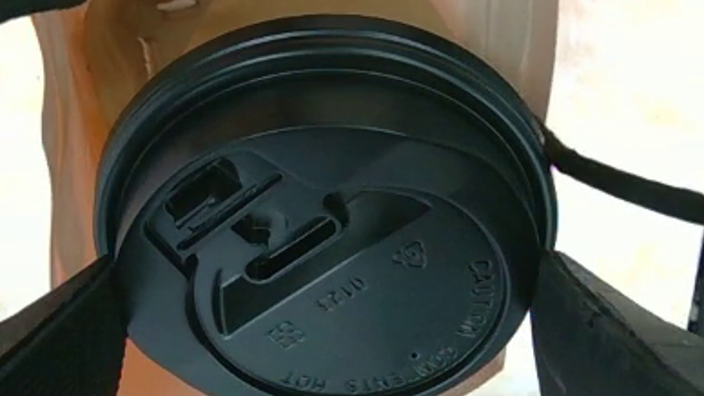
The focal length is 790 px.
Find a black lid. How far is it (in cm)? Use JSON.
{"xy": [327, 202], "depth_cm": 13.2}
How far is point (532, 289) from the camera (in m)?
0.14
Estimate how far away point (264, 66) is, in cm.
12.8
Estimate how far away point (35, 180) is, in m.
0.55
